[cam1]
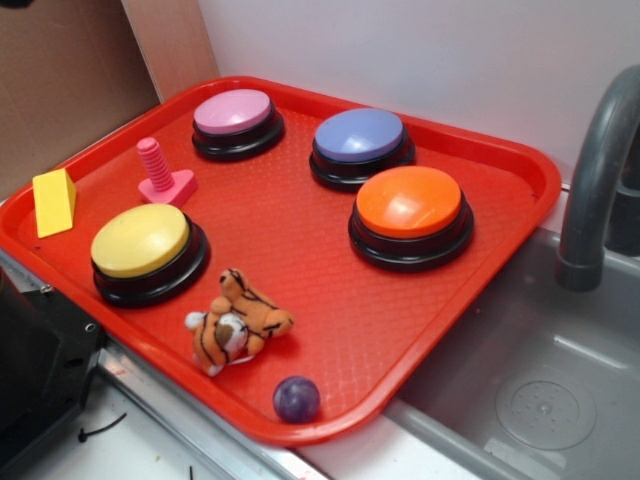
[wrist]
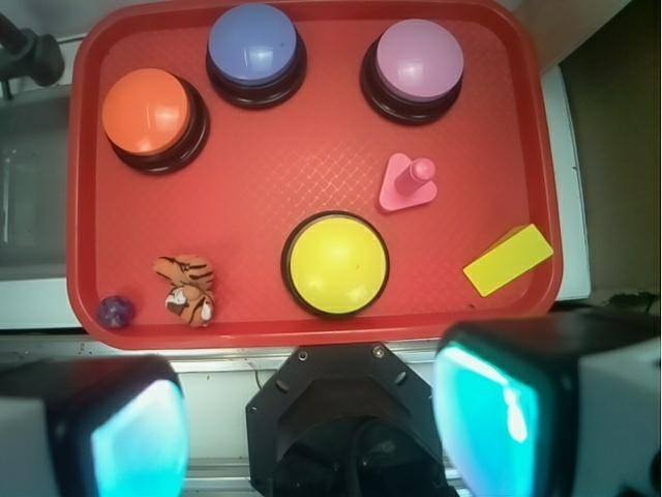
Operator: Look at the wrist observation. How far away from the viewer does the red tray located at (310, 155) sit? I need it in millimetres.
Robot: 286 mm
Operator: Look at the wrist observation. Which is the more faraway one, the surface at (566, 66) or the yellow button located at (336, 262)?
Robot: the surface at (566, 66)
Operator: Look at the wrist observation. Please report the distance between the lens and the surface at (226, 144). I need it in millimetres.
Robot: 284 mm
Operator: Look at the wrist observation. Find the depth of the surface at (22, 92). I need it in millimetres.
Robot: 284 mm
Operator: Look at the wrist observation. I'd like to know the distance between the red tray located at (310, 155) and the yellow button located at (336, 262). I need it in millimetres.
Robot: 99 mm
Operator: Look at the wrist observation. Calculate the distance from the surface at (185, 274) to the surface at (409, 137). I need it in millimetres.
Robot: 214 mm
